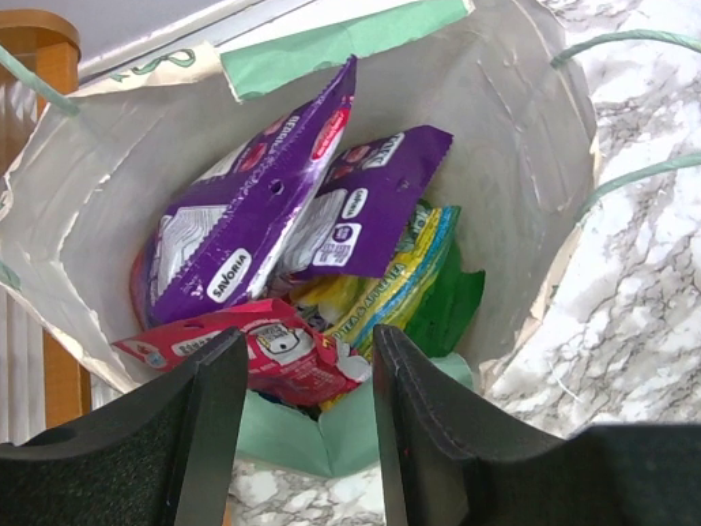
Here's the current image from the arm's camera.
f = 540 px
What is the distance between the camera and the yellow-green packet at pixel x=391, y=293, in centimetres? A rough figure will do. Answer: ~26 cm
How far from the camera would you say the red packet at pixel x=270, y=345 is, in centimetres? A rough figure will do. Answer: ~21 cm
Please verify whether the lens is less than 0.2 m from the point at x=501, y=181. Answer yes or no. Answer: no
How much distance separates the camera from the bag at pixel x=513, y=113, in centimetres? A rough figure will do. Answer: ~25 cm
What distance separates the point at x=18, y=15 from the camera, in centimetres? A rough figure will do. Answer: ~27 cm
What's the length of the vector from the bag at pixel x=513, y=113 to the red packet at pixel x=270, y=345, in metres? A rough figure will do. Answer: ~0.16 m
